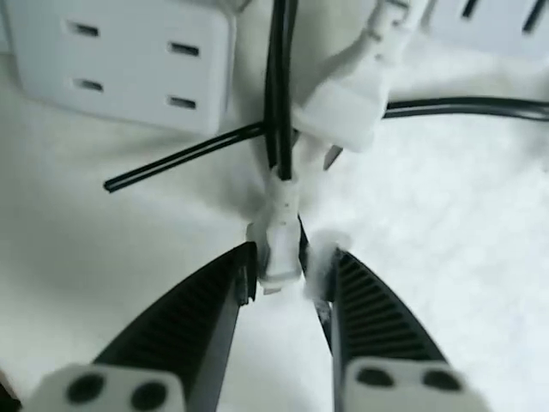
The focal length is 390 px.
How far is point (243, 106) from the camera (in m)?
0.110
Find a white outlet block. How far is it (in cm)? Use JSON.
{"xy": [120, 59], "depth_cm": 8.8}
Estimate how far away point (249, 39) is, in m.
0.101
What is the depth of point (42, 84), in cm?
9.2
